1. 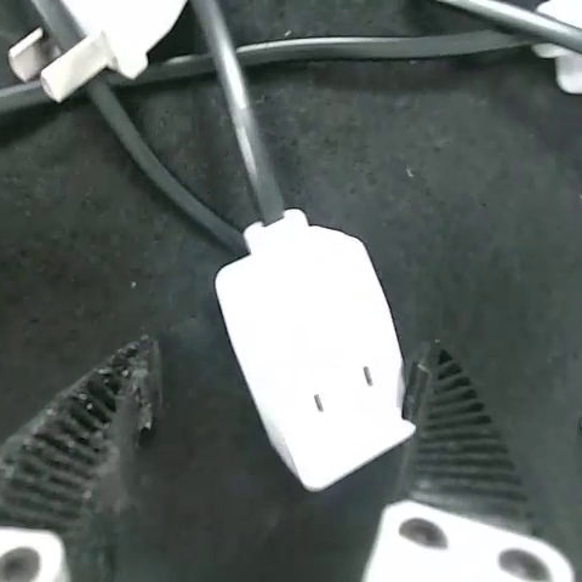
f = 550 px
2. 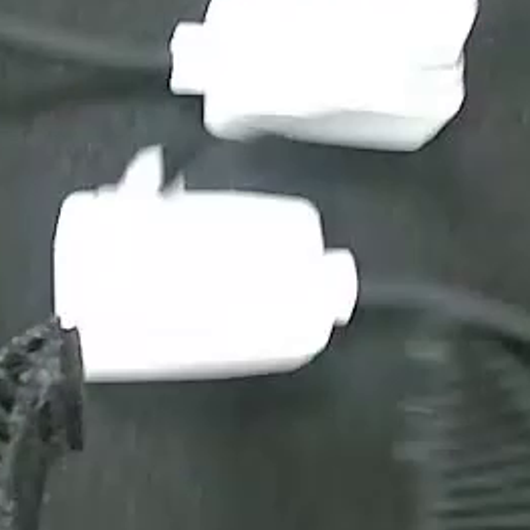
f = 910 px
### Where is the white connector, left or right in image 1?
left

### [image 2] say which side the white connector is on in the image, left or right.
left

